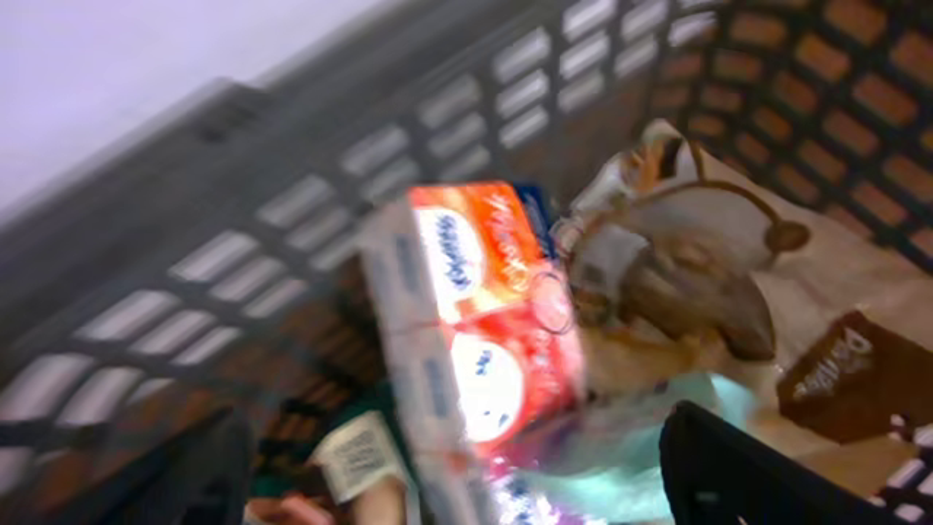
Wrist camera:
1. L/R offset to the basket @ (185, 311) from the tips? Reply in plain English.
The side-to-side move that centers the gripper on the basket @ (185, 311) is 0.112 m left.
2. What's the camera's distance to the basket @ (185, 311)? Reply in plain English.
The z-distance from the camera to the basket @ (185, 311) is 0.187 m.
